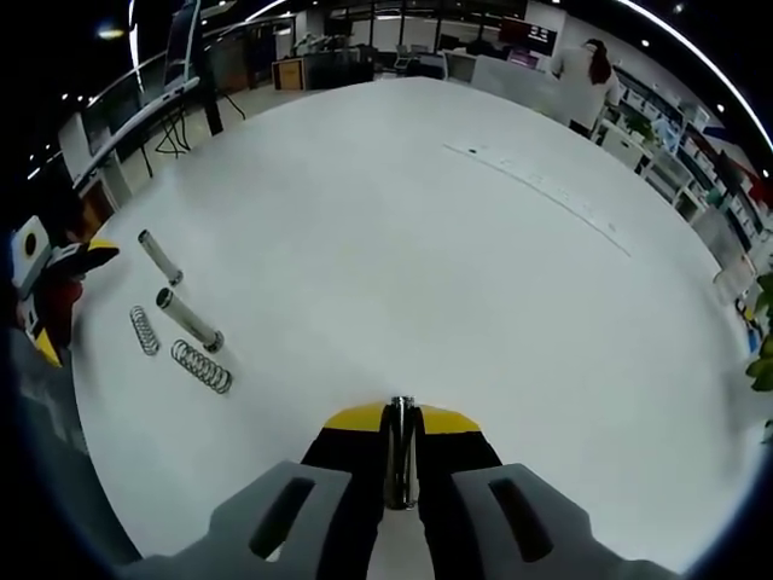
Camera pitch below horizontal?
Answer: 56 deg
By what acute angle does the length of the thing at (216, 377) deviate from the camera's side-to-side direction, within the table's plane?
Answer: 19 deg
